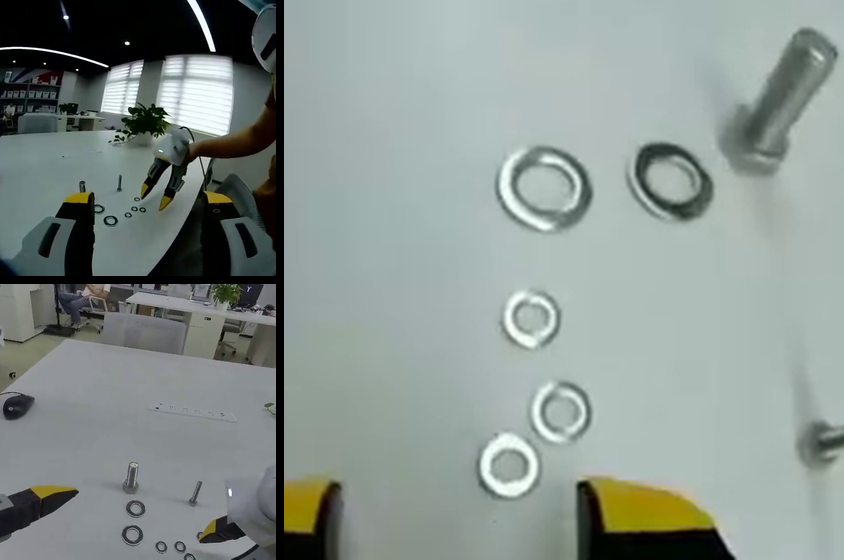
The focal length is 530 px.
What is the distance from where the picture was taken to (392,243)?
0.569ft

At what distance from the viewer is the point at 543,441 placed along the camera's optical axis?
0.158 metres

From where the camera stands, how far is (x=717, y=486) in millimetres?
163

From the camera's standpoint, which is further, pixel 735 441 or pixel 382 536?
pixel 735 441

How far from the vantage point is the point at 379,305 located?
0.538 feet

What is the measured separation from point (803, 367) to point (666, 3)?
197mm

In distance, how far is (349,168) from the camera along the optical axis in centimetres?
18.2

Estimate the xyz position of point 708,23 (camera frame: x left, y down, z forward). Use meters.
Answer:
(-0.085, -0.135, 0.258)

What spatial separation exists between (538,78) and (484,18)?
0.152ft

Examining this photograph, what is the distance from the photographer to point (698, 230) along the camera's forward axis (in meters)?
0.199

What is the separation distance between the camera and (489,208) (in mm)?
186

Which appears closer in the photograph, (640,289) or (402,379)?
(402,379)

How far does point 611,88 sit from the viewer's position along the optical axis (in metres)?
0.221

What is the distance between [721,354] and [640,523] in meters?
0.097

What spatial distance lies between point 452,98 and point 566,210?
6.8cm

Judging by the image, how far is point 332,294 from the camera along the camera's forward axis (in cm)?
16.2

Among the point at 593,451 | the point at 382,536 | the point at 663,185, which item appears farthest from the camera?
the point at 663,185

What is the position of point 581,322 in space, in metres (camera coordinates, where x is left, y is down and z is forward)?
(-0.006, 0.014, 0.175)

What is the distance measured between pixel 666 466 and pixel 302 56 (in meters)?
0.223

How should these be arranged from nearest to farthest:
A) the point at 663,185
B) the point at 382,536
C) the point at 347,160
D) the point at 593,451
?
the point at 382,536 < the point at 593,451 < the point at 347,160 < the point at 663,185

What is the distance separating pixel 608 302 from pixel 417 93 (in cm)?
11.4

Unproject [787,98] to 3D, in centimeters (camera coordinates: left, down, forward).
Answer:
(-9.0, -6.7, 18.4)

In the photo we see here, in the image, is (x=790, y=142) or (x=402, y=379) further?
(x=790, y=142)
